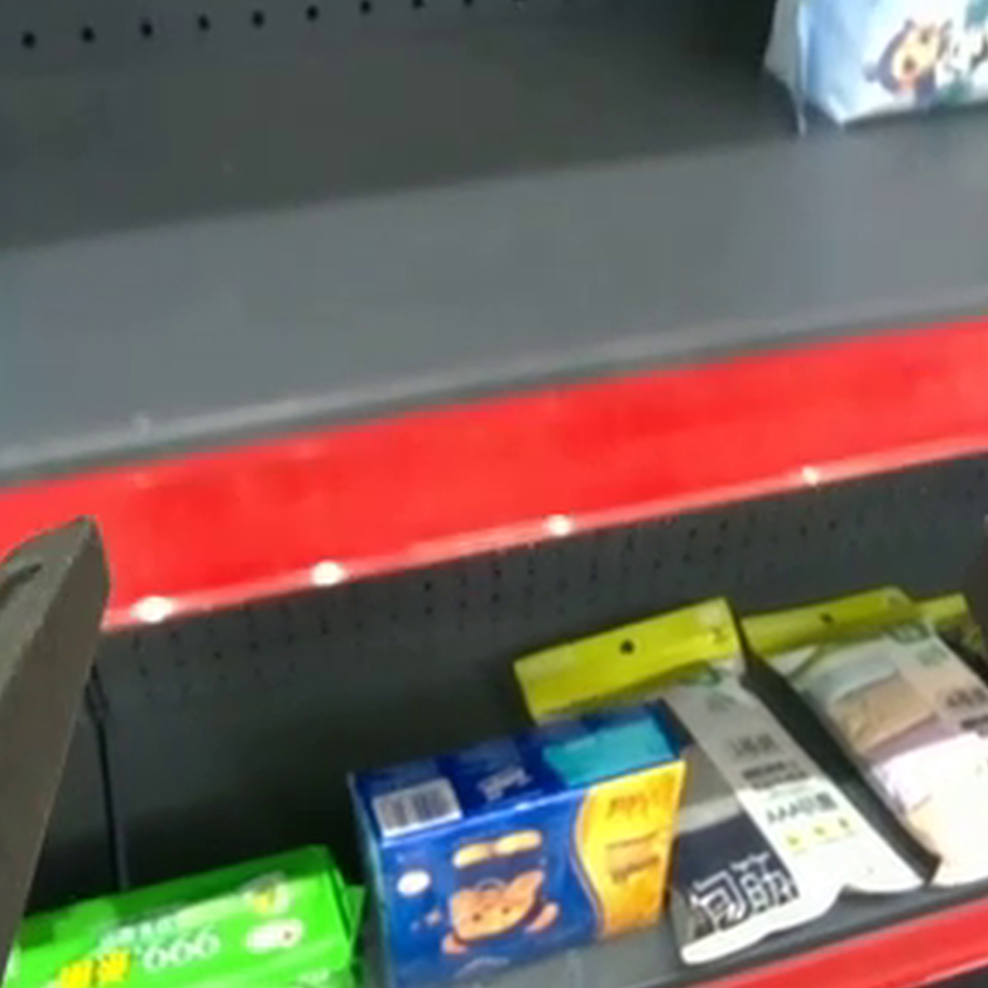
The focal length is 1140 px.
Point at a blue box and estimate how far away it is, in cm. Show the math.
Position in the image: (516, 828)
Opposite edges: (372, 888), (677, 807)
Size in the image = √((677 − 372)² + (888 − 807)²) = 316 px
True size ≈ 15.9 cm
Distance = focal length × true size ÷ size in the image = 1140 × 15.9 ÷ 316 = 57.4 cm
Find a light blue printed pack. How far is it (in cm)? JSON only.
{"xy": [897, 36], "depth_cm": 42.6}
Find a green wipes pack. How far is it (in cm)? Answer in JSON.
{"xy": [173, 979], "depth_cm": 52.1}
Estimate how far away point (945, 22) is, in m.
0.43
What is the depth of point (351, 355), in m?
0.32
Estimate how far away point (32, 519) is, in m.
0.28
